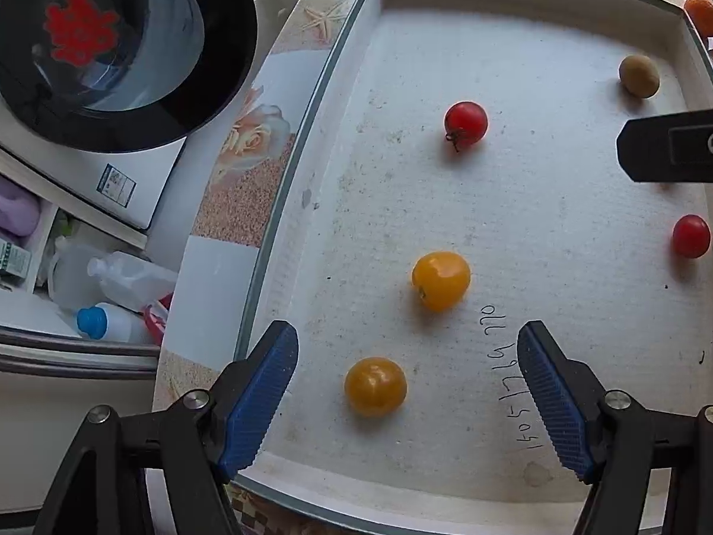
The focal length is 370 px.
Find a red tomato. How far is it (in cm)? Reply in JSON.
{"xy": [691, 232], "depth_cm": 12.8}
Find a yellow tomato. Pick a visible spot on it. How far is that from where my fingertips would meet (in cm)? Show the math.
Where the fingertips would meet: pixel (406, 324), depth ≈ 13.1 cm
Yellow tomato: pixel (441, 274), depth ≈ 13.1 cm
Ahead = object depth − fingertip depth = 13.1 − 13.1 = 0.0 cm
Right of the fingertips ≈ 1.2 cm
Down from the fingertips ≈ -1.8 cm
Total distance = √(ahead² + right² + down²) = √(0.0² + 1.2² + (-1.8)²) = 2.2 cm
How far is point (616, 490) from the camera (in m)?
0.05
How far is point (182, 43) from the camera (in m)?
0.48
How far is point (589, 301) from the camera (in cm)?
13.8
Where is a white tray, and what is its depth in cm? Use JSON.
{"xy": [563, 242], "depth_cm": 14.7}
